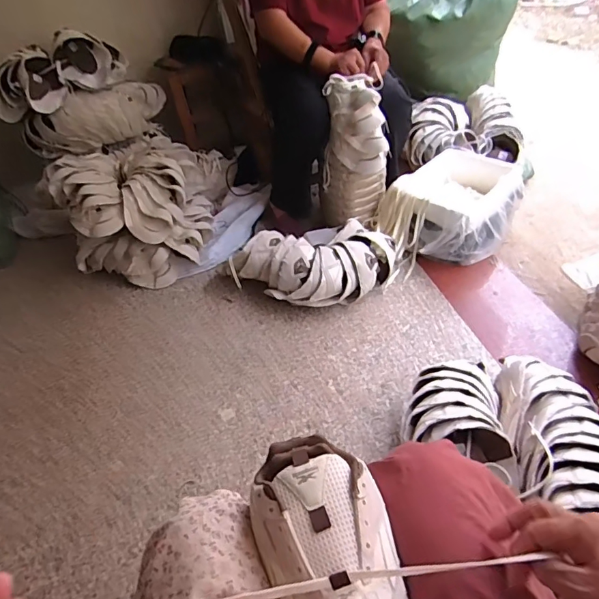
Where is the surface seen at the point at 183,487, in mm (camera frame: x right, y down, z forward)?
(-234, 378, 919)

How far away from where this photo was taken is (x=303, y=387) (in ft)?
3.467

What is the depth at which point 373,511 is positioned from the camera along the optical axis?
1.370 ft

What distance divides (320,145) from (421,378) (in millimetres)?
753

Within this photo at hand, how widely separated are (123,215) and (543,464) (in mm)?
1156

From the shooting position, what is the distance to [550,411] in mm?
814

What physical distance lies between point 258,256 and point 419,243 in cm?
47.7

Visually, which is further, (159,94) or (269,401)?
(159,94)

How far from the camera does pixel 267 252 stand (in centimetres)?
121.2

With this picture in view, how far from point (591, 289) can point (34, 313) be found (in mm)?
1594

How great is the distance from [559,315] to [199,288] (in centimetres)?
99.1

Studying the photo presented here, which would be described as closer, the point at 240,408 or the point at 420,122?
the point at 240,408

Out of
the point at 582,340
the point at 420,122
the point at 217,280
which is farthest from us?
the point at 420,122

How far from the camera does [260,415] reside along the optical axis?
101.7 cm

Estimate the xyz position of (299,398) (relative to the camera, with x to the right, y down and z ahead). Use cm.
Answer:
(-0.1, 22.6, 103.7)

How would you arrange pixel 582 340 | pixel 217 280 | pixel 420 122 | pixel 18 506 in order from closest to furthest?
1. pixel 18 506
2. pixel 582 340
3. pixel 217 280
4. pixel 420 122

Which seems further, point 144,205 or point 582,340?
point 144,205

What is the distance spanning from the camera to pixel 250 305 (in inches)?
50.72

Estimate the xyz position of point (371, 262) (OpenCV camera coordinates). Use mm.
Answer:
(187, -97, 1186)

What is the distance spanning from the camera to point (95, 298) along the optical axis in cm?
137.2

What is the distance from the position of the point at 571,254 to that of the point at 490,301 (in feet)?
1.322

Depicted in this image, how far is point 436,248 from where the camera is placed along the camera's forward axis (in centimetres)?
128.6

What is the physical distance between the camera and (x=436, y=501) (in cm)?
43.5
